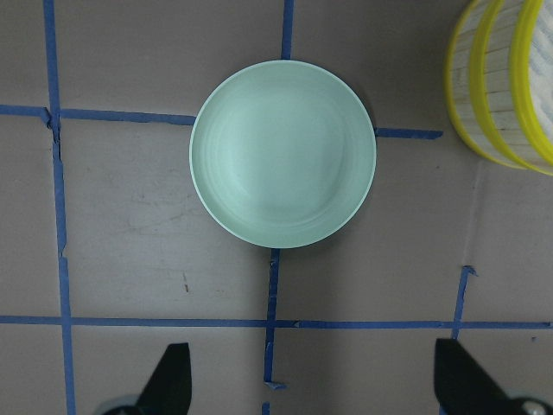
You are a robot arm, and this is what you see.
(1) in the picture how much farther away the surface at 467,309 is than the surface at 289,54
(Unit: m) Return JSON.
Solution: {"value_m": 0.088}
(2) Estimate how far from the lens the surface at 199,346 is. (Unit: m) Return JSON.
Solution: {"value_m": 0.497}
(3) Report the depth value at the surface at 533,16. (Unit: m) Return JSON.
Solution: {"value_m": 0.320}
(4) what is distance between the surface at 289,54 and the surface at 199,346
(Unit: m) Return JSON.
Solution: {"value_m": 0.360}
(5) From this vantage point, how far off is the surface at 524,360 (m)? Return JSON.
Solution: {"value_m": 0.543}
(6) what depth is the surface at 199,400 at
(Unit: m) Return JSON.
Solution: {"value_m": 0.514}
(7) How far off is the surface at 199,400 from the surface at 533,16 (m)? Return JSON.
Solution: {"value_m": 0.540}
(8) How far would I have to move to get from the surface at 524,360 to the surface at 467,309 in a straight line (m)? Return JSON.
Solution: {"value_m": 0.120}
